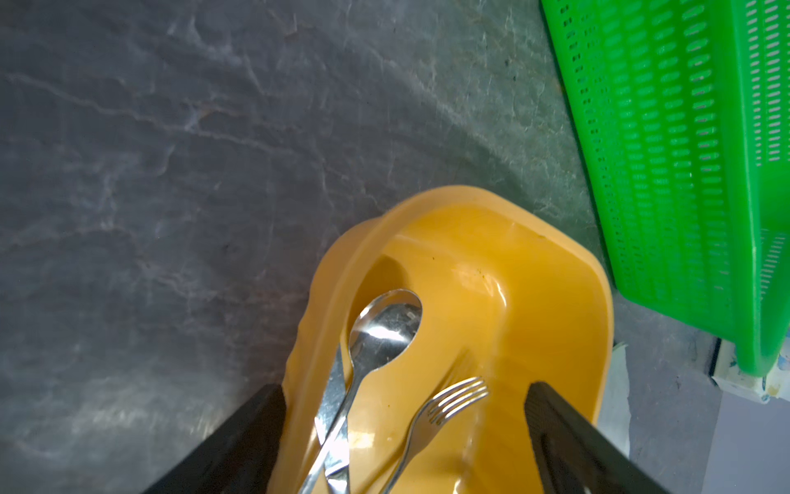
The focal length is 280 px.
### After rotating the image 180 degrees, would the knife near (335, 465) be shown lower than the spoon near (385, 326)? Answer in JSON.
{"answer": "no"}

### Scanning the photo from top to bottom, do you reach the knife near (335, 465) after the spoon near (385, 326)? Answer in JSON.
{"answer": "yes"}

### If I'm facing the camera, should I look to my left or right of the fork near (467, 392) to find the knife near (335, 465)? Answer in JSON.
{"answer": "right"}

